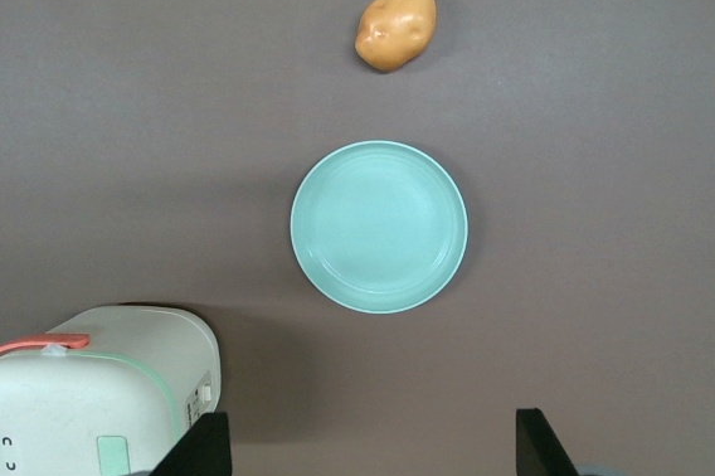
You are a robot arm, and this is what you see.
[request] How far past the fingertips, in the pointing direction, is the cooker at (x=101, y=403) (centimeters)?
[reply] Roughly 25.6 centimeters
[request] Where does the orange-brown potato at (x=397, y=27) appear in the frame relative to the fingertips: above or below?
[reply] Above
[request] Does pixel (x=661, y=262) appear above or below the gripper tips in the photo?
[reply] Above
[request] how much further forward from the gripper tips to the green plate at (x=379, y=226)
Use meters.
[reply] Roughly 0.415 meters
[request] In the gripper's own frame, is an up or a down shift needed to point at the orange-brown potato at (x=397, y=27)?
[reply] Up
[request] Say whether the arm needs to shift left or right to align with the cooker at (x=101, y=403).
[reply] Left
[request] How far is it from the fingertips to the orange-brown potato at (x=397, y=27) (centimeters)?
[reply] Roughly 41.7 centimeters
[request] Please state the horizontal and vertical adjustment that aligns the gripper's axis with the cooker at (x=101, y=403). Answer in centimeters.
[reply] 26.5 centimeters to the left, 12.7 centimeters down
